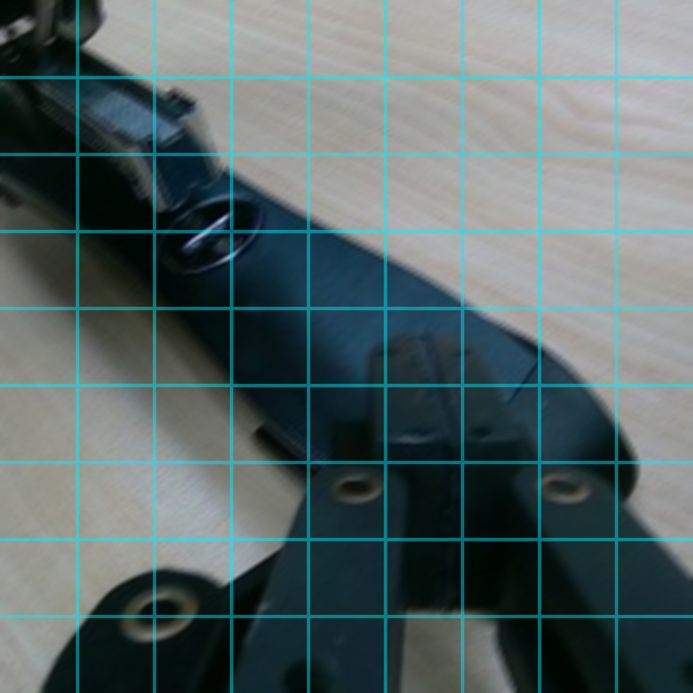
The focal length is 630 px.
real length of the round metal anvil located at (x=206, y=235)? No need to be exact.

26 mm

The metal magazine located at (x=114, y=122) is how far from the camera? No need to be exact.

140 mm

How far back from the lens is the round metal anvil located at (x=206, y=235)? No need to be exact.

154 mm

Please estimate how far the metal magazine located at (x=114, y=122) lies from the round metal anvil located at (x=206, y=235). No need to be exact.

32 mm

